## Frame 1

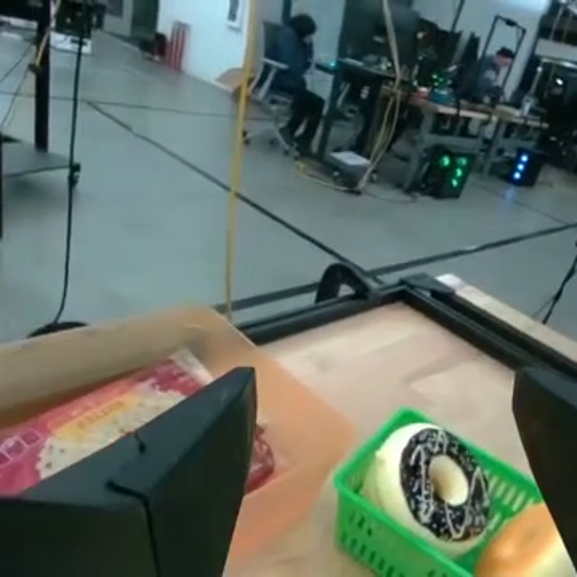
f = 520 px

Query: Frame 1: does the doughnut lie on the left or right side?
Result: right
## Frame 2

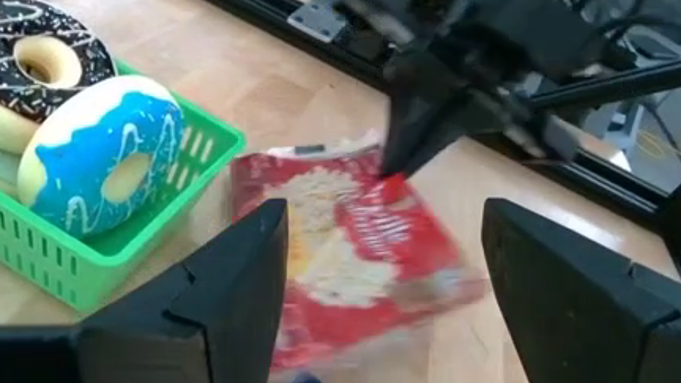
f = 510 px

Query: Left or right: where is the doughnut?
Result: left
